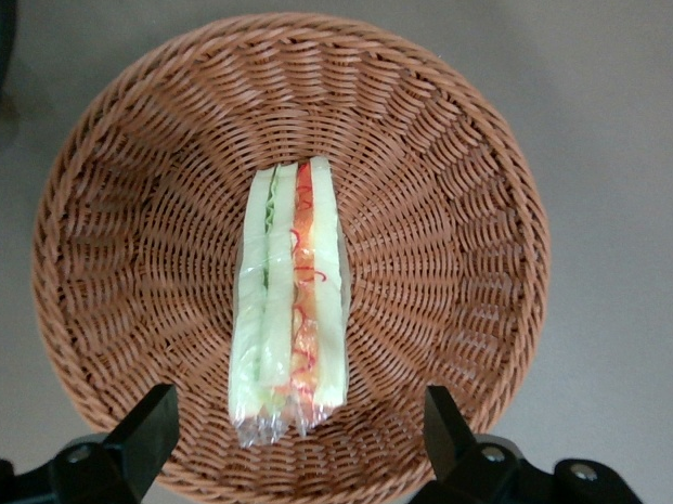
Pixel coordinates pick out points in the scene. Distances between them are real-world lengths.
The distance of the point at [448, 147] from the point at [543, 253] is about 8 cm.
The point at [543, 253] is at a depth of 25 cm.
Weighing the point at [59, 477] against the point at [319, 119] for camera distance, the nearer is the point at [59, 477].
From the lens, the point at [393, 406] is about 29 cm away.
